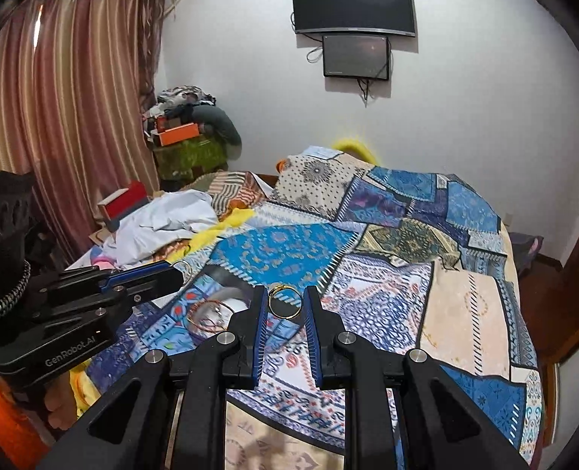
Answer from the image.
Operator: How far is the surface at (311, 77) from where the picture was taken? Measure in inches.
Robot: 49.7 inches
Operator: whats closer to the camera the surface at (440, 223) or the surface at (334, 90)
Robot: the surface at (440, 223)
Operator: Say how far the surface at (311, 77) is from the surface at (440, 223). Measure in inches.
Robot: 49.0 inches
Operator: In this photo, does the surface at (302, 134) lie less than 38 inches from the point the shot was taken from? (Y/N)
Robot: N
